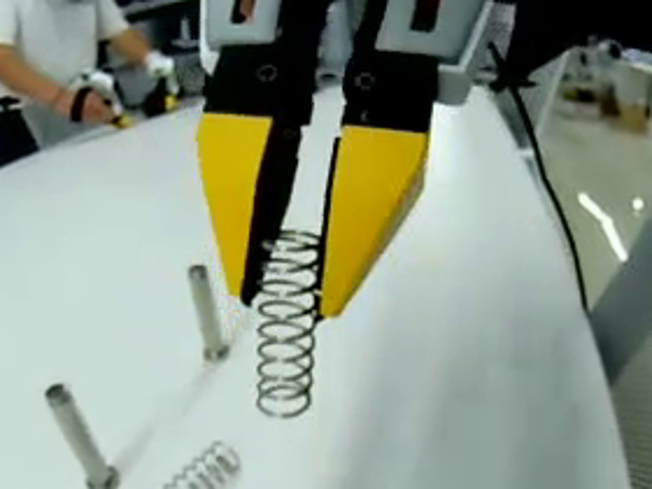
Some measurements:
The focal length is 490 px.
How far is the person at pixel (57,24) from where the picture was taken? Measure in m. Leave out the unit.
1.119
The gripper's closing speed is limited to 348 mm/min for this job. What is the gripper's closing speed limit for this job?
The closing speed limit is 348 mm/min.
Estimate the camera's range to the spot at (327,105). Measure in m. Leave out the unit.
1.130
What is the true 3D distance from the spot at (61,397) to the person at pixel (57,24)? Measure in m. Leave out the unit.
1.324
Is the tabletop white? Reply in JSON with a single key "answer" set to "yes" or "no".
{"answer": "yes"}
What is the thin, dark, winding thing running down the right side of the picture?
A black cable
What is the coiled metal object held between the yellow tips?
A metal spring
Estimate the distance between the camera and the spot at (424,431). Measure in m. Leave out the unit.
0.220
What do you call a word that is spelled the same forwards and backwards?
A palindrome
